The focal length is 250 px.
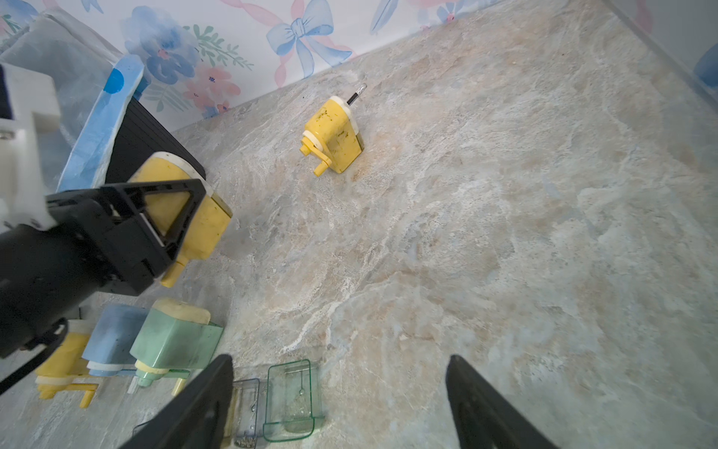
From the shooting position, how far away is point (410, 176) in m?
0.35

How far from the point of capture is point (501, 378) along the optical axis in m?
0.22

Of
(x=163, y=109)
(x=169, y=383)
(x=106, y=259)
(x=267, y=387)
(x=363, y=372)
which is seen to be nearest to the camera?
(x=106, y=259)

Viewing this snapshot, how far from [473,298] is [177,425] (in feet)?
0.87

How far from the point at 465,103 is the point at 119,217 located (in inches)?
16.70

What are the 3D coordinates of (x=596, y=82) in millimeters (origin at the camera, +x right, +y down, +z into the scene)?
(319, -166, 316)

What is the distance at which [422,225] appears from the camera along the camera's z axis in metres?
0.31

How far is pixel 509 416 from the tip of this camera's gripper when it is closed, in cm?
5.2

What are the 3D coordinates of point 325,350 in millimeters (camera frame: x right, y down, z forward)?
(-21, 134, 287)

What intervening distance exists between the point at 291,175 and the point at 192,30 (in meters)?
0.37

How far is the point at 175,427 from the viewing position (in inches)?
2.52

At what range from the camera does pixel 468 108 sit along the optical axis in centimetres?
36.9

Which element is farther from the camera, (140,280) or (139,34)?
(139,34)

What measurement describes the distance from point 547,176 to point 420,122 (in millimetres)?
180

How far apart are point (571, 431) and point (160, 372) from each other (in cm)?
39.6

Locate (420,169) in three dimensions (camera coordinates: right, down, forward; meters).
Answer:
(0.108, -0.072, 0.350)

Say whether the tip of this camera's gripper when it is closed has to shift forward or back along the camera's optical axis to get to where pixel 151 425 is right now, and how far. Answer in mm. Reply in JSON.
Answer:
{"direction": "back", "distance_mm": 31}

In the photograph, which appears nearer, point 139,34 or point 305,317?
point 305,317

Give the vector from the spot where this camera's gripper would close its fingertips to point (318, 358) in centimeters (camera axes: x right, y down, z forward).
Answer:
(-2.9, 9.1, 19.1)

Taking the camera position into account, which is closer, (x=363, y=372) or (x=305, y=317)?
(x=363, y=372)

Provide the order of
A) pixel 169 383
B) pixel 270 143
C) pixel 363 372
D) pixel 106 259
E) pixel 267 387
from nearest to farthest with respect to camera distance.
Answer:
pixel 106 259 → pixel 363 372 → pixel 267 387 → pixel 169 383 → pixel 270 143

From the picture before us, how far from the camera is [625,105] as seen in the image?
0.29m

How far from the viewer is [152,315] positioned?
292 mm

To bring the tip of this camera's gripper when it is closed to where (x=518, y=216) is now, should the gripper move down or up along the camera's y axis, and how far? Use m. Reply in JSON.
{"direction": "up", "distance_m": 0.060}

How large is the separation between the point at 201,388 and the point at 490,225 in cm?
30.0

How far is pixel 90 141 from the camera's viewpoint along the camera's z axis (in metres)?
0.32

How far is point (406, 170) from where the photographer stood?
0.36 meters
